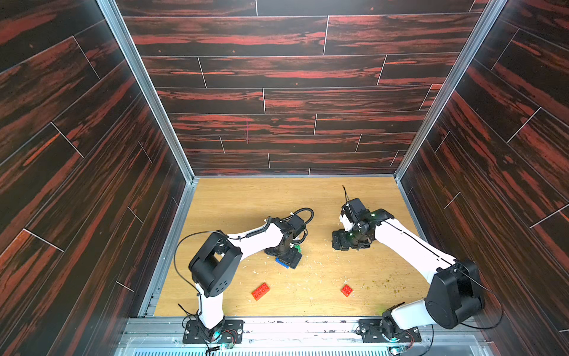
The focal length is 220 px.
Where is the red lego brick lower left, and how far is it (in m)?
(262, 290), 0.829 m
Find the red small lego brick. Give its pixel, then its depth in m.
(347, 290), 0.826 m
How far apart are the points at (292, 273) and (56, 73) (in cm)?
93.0
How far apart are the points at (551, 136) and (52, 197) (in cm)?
122.3
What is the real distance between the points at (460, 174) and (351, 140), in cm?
45.7
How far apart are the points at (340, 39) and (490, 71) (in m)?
0.492
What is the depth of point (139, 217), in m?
0.832
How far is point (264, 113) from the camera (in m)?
0.947
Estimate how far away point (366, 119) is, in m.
0.976
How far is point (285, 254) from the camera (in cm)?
78.1
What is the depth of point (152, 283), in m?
0.906
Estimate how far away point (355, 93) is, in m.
0.887
